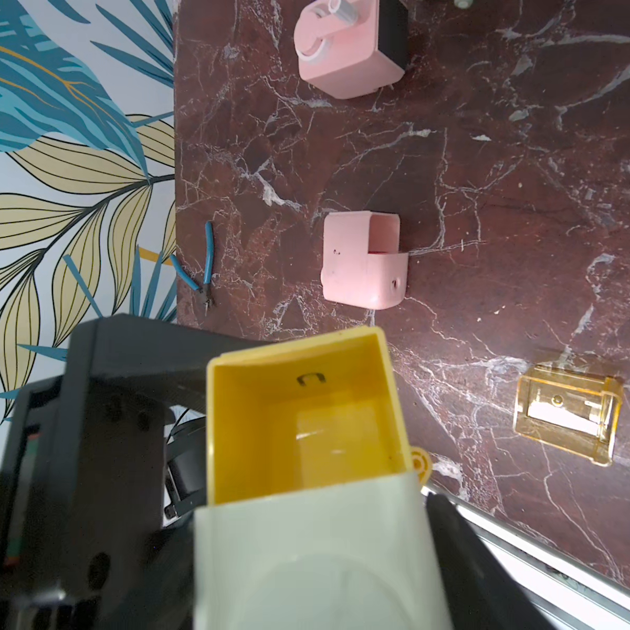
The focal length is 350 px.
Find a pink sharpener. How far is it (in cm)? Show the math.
Pixel: (348, 35)
Endpoints: (296, 49), (406, 49)
Span in the image = 406 − 296 = 110 px
True span ≈ 9.0 cm
Depth = focal length × true span ÷ span in the image = 350 × 9.0 ÷ 110 = 28.6 cm
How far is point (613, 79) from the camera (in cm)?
23.0
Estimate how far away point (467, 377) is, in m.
0.314
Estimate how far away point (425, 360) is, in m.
0.337
